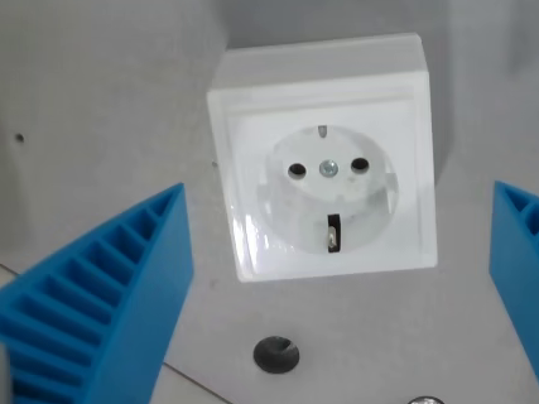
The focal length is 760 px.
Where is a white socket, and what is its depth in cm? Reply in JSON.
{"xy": [323, 124], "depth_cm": 21.0}
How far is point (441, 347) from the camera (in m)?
0.296
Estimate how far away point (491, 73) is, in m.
0.251
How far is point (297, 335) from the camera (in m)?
0.295
